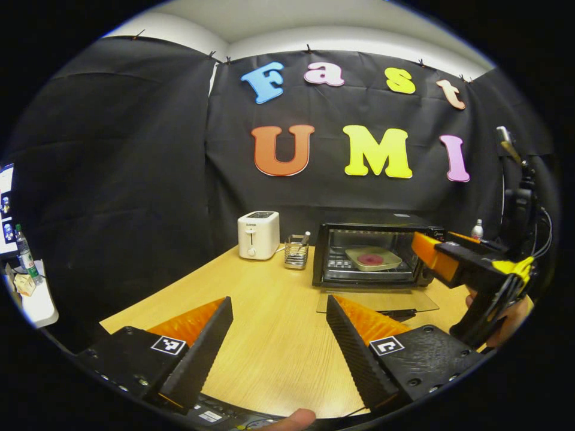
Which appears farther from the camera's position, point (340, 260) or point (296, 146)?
point (296, 146)

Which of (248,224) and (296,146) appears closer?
(248,224)

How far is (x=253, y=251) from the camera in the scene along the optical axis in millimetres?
607

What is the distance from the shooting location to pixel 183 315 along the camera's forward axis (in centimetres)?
9.8

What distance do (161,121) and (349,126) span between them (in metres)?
0.874

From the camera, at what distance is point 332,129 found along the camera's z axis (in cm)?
81.3

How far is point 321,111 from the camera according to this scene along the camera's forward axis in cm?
81.3

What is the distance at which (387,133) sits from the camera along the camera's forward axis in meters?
0.754

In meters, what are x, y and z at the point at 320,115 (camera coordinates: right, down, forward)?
(0.166, -0.558, 0.817)

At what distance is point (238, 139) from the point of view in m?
0.892

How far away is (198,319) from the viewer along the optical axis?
97 mm

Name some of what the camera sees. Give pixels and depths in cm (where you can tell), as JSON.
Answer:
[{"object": "black electric oven", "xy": [376, 251]}, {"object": "white toaster", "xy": [258, 234], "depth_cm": 59.8}, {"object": "wire holder", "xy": [296, 251]}, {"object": "bottle", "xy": [26, 254]}]

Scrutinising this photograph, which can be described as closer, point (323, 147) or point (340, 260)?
point (340, 260)

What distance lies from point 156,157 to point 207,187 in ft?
1.098

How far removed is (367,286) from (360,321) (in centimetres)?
36.9

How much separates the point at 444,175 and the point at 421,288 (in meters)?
0.681

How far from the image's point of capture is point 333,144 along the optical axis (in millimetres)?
818

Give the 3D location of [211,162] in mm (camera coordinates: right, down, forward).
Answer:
(-394, -316, 910)
